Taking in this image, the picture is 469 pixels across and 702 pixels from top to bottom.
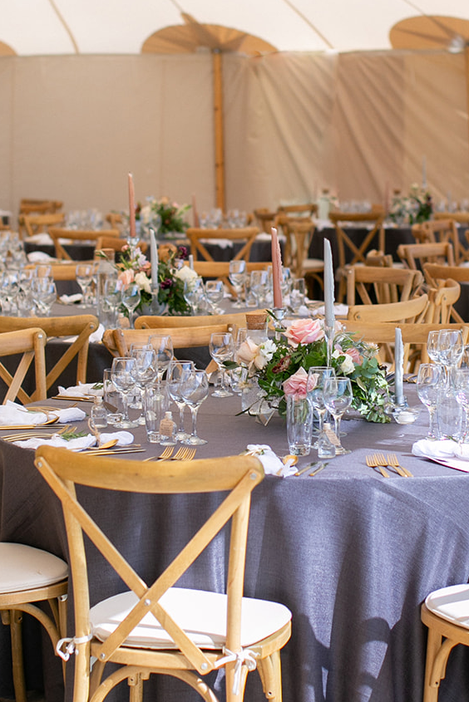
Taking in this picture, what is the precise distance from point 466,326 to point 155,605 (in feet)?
6.76

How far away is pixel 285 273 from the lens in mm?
5876

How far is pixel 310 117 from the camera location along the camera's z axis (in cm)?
1456

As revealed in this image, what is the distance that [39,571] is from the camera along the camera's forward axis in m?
3.05

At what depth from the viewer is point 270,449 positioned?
10.0ft

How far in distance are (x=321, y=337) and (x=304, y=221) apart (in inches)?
313

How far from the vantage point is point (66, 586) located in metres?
3.04

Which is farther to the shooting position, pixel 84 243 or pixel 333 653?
pixel 84 243

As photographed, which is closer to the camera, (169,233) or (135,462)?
(135,462)

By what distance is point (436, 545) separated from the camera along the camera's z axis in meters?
2.89

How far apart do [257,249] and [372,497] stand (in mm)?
7465

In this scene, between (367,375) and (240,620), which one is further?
(367,375)

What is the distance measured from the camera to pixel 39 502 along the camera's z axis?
126 inches

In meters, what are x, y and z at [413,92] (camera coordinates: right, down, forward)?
(2.23, -3.21, 13.96)

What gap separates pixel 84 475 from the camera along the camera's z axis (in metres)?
2.55

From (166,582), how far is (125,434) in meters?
0.76

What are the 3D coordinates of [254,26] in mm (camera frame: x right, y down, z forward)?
(229, -3843, 13267)

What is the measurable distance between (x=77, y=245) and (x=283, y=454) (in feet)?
24.5

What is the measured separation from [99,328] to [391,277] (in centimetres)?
185

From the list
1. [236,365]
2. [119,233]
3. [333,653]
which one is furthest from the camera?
[119,233]

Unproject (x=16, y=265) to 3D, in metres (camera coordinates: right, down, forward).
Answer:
(-1.23, -0.49, 6.49)

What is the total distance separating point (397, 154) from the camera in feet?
47.0

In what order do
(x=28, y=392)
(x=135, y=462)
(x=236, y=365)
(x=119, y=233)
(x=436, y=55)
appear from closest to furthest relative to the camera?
(x=135, y=462), (x=236, y=365), (x=28, y=392), (x=119, y=233), (x=436, y=55)
